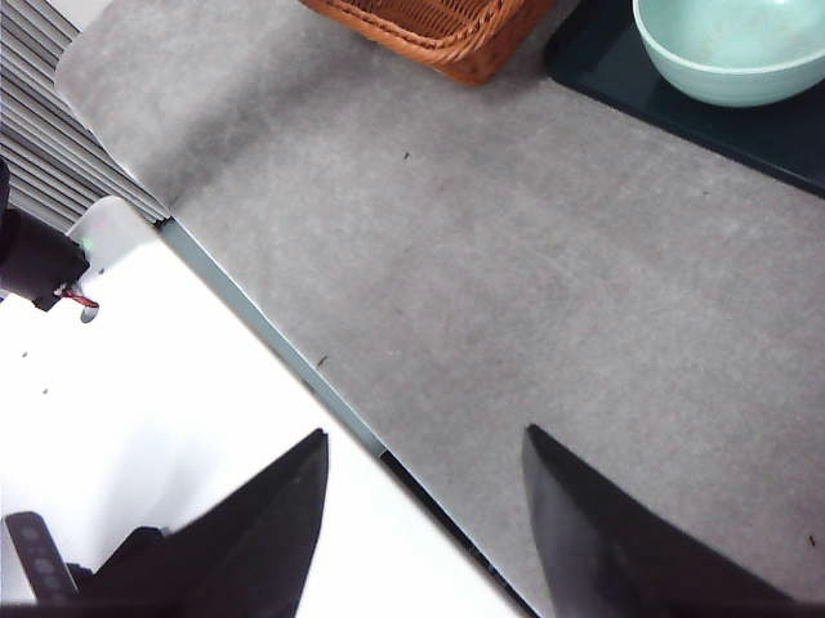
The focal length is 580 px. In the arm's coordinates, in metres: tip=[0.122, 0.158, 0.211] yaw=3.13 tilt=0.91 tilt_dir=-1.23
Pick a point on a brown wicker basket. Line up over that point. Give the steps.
Brown wicker basket: pixel (462, 37)
Spot straight below the gripper: (584, 534)
Gap right in the picture ≈ -0.027 m
Gap up in the picture ≈ 0.273 m
Picture right, in the arm's axes = (cos(yaw), sin(yaw)) = (cos(3.13), sin(3.13)) = (-1.000, 0.012)
Picture up, in the arm's axes = (-sin(yaw), cos(yaw)) = (-0.012, -1.000)
Move = gap right × picture right + gap up × picture up = -0.027 × (-1.000, 0.012) + 0.273 × (-0.012, -1.000) = (0.024, -0.273) m
Target = tip + move = (0.122, 0.158) + (0.024, -0.273) = (0.146, -0.115) m
Length of the move = √(0.024² + (-0.273)²) = 0.274 m
Lined up before the move (within 0.02 m)? 0.274 ≥ 0.02, so no
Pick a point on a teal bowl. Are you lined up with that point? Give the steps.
Teal bowl: pixel (728, 52)
Spot straight below the gripper: (584, 534)
Gap right in the picture ≈ 0.118 m
Gap up in the picture ≈ 0.264 m
Picture right, in the arm's axes = (cos(yaw), sin(yaw)) = (cos(3.13), sin(3.13)) = (-1.000, 0.012)
Picture up, in the arm's axes = (-sin(yaw), cos(yaw)) = (-0.012, -1.000)
Move = gap right × picture right + gap up × picture up = 0.118 × (-1.000, 0.012) + 0.264 × (-0.012, -1.000) = (-0.121, -0.263) m
Target = tip + move = (0.122, 0.158) + (-0.121, -0.263) = (0.001, -0.105) m
Length of the move = √((-0.121)² + (-0.263)²) = 0.289 m
Lined up (within 0.02 m)? 0.289 ≥ 0.02, so no
